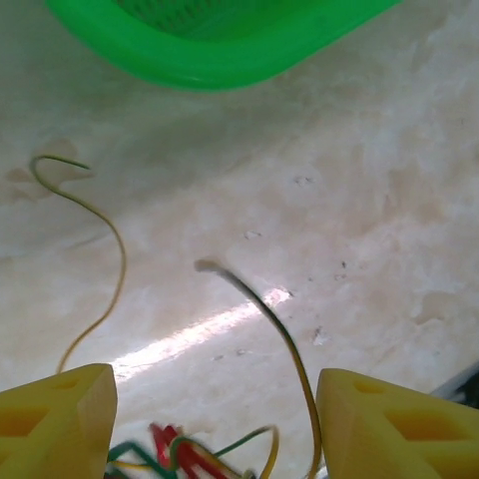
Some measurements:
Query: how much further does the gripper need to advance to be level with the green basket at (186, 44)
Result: ~8.6 cm
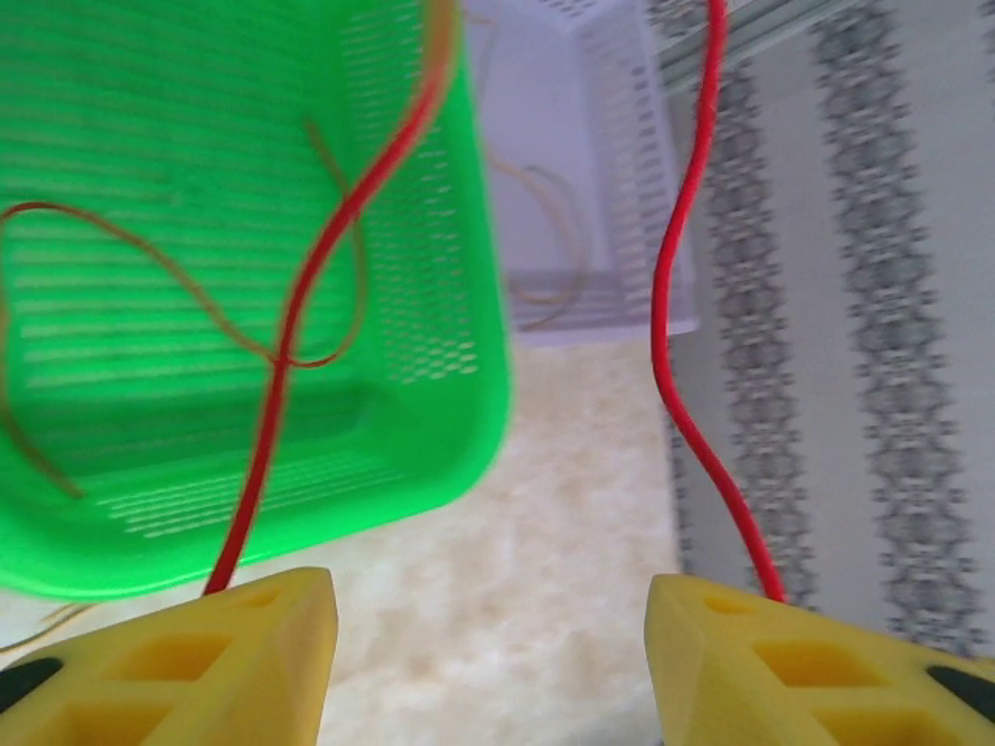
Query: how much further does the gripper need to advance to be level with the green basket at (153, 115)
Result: ~28.5 cm
